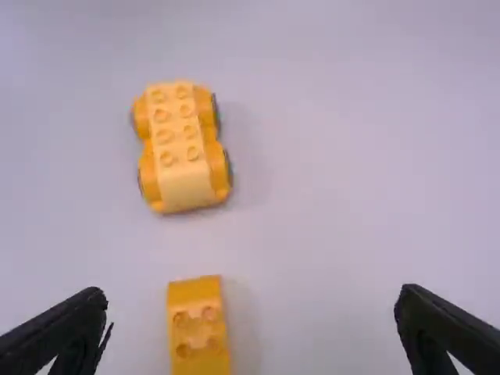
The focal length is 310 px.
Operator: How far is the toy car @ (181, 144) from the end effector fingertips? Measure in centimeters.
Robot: 13.0 cm
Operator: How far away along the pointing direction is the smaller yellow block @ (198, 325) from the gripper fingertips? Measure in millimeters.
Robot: 43 mm
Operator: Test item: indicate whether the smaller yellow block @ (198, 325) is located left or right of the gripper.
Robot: left
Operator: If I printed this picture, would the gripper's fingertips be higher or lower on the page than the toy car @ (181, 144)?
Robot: lower
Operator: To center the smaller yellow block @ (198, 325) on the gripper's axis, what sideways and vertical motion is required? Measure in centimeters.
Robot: 2.9 cm left, 6.0 cm down
